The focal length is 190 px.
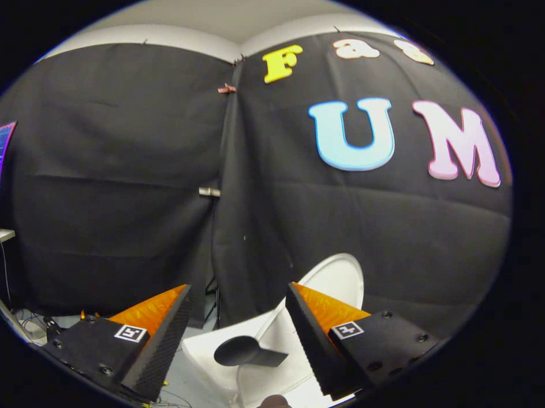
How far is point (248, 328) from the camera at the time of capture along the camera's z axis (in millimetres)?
327

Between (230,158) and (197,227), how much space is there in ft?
1.572

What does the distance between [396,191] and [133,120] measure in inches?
42.14

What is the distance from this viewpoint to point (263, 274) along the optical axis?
0.933 metres

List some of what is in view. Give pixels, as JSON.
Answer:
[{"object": "toilet lid", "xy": [336, 279]}]

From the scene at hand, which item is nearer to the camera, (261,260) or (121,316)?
(121,316)

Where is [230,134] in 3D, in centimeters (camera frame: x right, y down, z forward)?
(-22.9, -46.3, 100.4)

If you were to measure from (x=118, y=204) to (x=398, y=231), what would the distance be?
1079 millimetres

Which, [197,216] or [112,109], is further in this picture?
[197,216]

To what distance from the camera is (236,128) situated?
101.6 centimetres

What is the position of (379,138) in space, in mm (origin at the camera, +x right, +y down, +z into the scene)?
(384, -264, 551)

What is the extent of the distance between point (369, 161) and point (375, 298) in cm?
55.3

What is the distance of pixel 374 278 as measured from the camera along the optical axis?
0.552 metres

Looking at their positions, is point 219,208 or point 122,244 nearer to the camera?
point 122,244

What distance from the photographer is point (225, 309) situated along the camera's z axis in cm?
97.2

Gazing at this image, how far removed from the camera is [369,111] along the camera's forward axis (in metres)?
0.558

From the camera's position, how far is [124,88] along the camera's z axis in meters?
0.502

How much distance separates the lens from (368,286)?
1.847 ft
